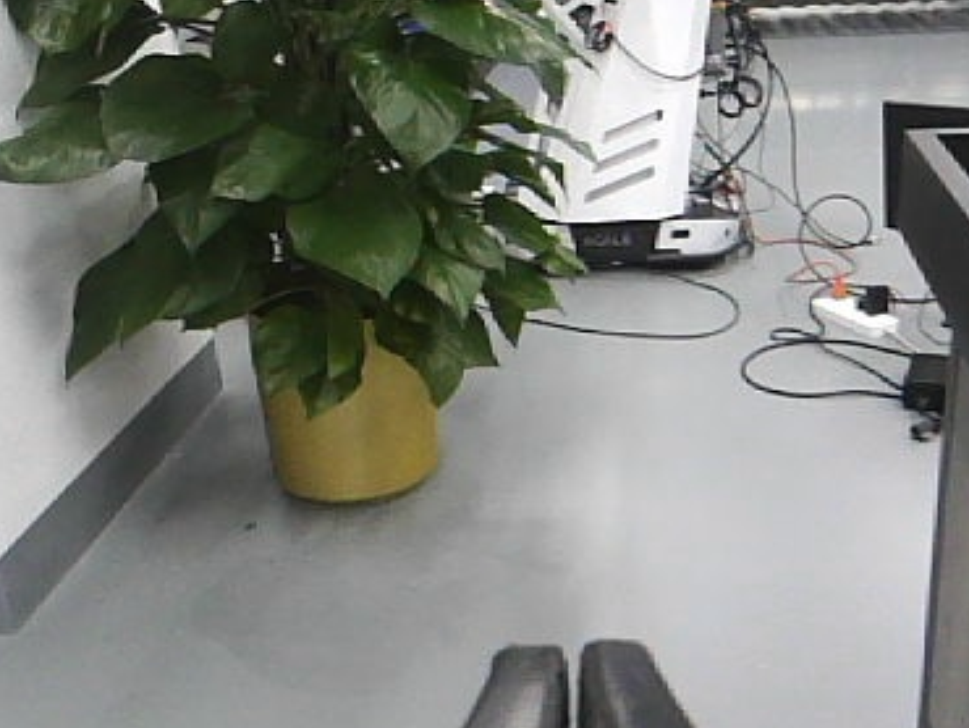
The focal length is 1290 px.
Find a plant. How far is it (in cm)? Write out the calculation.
Pixel: (234, 6)
Opposite edges: (30, 121), (532, 121)
Size in the image = 532 - 30 = 502 px
Physical size ≈ 72.5 cm
Depth = focal length × physical size / size in the image = 1290 × 72.5 / 502 = 186.3 cm
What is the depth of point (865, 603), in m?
1.903
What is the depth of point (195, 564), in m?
2.068
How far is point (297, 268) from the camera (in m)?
2.011
